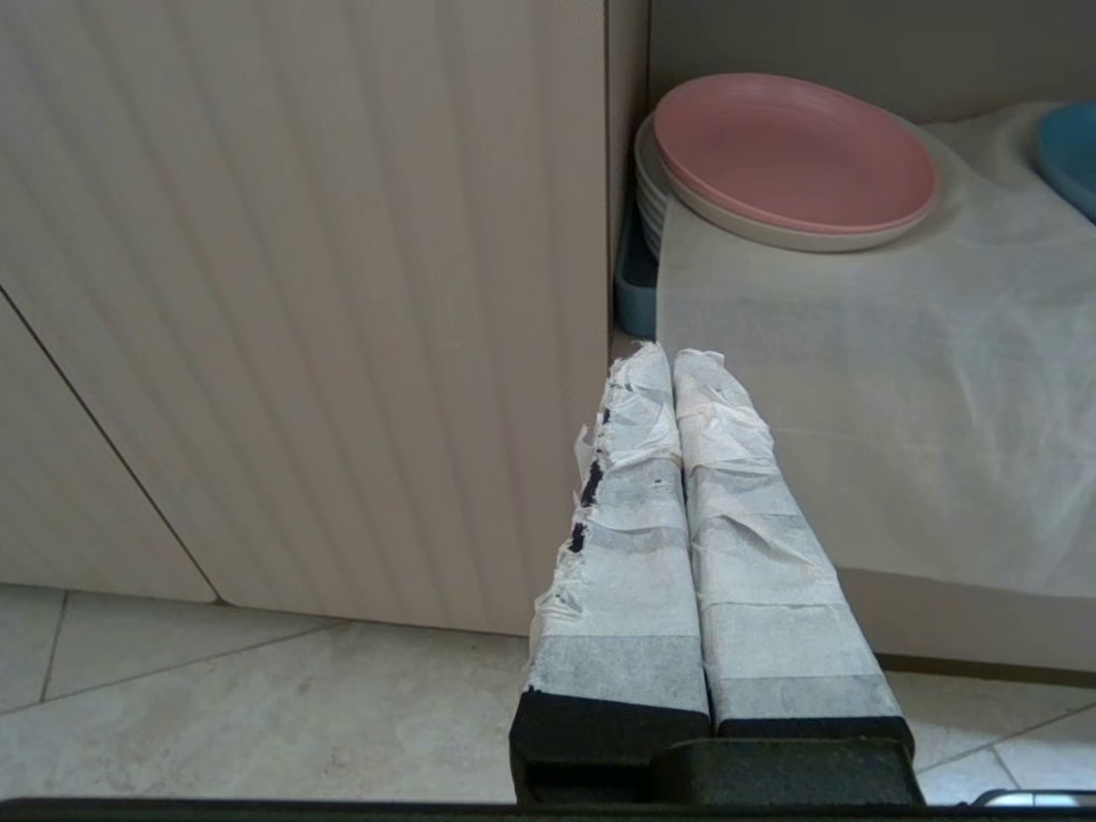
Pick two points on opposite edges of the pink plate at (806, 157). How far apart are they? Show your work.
Actual size ~ 19.5 cm
Edge pixels: (654, 125), (935, 184)
Size in the image = sqrt((935 - 654)**2 + (184 - 125)**2) = 287 px
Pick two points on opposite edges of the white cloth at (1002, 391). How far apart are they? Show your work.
Actual size ~ 38.6 cm
Edge pixels: (987, 585), (1025, 105)
Size in the image = sqrt((1025 - 987)**2 + (585 - 105)**2) = 482 px
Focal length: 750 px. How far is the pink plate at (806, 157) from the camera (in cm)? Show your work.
Distance from the camera = focal length * actual size / size in the image = 750 * 19.5 / 287 = 51.0 cm
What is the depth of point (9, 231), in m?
0.450
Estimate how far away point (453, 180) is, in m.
0.395
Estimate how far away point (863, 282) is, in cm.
46.6
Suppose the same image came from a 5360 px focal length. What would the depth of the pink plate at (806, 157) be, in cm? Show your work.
Distance from the camera = focal length * actual size / size in the image = 5360 * 19.5 / 287 = 364.2 cm
